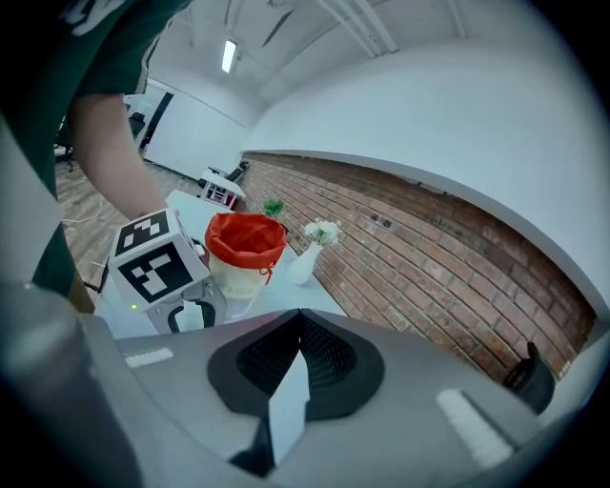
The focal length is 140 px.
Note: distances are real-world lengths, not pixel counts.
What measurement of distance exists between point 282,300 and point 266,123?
323.6 centimetres

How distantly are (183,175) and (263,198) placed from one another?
3.249 metres

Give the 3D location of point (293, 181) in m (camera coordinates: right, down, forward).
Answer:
(-0.086, -0.539, 1.266)

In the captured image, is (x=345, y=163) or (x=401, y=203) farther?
(x=345, y=163)

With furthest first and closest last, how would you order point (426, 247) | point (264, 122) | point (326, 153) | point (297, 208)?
point (264, 122), point (297, 208), point (326, 153), point (426, 247)

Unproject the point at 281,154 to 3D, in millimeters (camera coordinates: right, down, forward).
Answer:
(-261, -1074, 1650)

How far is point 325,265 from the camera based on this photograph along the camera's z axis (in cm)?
78.2

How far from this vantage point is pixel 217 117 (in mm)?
2792

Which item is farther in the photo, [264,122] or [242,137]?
[242,137]

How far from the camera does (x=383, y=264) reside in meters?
0.570

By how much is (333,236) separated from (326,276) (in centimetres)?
27.6

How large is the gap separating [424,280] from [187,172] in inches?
187.85

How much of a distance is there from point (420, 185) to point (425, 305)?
50.6 cm

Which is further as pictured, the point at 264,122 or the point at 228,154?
the point at 228,154

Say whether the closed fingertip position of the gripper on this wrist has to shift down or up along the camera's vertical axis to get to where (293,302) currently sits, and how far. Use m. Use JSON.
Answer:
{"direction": "down", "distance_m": 0.183}

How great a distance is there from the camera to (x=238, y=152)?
3408mm

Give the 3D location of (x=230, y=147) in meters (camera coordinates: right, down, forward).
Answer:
(-1.947, -2.511, 3.260)

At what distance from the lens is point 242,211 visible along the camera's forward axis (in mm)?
2029

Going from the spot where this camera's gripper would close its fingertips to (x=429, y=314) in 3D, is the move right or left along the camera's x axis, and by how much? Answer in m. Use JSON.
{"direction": "right", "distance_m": 0.469}

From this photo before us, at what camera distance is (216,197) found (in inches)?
71.34

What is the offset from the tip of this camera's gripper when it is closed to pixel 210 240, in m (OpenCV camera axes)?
(-0.164, -0.052, 0.135)

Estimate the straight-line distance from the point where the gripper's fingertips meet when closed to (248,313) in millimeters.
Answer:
340

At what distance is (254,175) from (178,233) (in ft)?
8.062

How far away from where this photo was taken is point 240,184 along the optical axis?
8.811 ft

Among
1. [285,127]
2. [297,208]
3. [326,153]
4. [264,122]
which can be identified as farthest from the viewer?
[264,122]

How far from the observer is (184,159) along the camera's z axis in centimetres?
285.7

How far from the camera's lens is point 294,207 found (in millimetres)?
1135
